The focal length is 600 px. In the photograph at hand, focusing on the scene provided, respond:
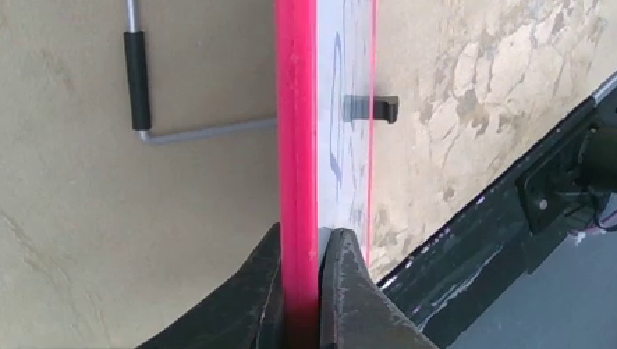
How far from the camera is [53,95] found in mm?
299

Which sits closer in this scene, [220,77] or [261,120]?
[220,77]

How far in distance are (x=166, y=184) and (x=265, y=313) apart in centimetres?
26.5

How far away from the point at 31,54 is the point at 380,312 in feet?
0.83

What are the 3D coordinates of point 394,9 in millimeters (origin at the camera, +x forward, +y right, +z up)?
(405, 60, 115)

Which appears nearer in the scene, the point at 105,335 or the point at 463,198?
the point at 105,335

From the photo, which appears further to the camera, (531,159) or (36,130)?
(531,159)

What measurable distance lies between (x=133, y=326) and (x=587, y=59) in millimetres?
464

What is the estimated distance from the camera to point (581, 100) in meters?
0.57

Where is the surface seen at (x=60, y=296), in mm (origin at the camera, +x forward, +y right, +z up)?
(332, -132, -65)

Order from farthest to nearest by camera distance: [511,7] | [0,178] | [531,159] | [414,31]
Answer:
1. [531,159]
2. [511,7]
3. [414,31]
4. [0,178]

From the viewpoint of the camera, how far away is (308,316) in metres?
0.10

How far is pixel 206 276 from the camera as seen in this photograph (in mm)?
380

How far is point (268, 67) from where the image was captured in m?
0.36

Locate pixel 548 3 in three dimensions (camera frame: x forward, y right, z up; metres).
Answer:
(0.497, 0.208, 0.148)

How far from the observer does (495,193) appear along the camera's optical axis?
0.52m

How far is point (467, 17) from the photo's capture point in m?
0.45

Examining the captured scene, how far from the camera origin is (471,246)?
0.52 metres

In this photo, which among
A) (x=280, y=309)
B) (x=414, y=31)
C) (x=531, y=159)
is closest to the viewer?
(x=280, y=309)

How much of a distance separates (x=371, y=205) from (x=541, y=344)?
330 mm

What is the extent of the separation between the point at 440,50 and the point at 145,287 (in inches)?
10.37

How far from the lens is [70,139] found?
309mm

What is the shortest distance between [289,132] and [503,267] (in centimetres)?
51.3
